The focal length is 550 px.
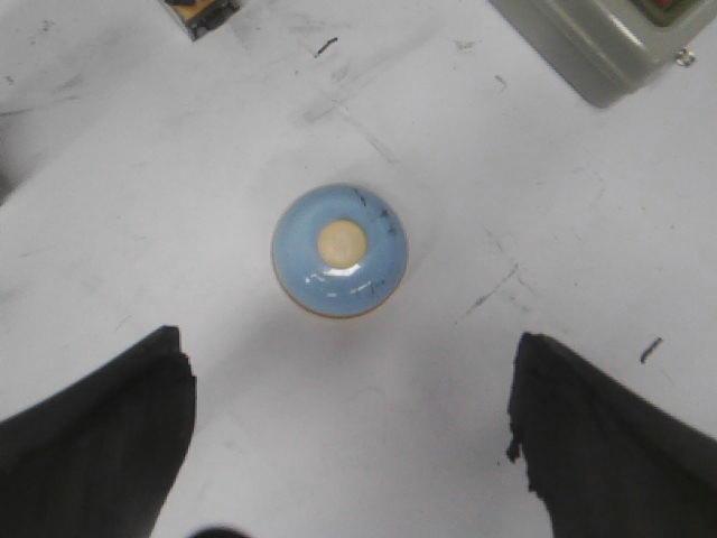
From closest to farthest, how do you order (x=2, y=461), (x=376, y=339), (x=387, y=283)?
(x=2, y=461) → (x=387, y=283) → (x=376, y=339)

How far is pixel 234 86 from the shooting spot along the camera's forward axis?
0.876 feet

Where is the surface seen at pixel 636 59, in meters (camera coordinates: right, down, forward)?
(0.112, -0.074, 0.224)

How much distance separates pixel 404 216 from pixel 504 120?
6.9 centimetres

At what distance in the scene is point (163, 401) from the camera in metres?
0.099

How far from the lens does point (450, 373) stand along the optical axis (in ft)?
0.833

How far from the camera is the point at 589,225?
0.265m

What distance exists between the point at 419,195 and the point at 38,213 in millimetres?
178

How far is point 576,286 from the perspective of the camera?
261 mm

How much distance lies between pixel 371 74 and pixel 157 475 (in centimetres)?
21.7

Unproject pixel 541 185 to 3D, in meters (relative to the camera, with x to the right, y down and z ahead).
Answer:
(0.088, -0.028, 0.266)

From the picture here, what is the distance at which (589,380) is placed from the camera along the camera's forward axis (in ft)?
0.300

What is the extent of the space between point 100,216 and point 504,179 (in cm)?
19.2

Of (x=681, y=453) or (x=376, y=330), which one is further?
(x=376, y=330)

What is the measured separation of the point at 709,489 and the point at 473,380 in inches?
7.59

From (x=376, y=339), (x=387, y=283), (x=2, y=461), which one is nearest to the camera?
(x=2, y=461)

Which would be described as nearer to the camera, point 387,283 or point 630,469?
point 630,469

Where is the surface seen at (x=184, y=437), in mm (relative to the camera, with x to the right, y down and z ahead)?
(-34, 38, 109)

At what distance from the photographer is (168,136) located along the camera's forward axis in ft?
0.863

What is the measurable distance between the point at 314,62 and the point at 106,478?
0.226 m

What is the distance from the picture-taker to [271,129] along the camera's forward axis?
26.5cm

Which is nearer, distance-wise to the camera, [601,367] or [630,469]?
[630,469]

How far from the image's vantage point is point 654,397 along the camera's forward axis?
0.839ft
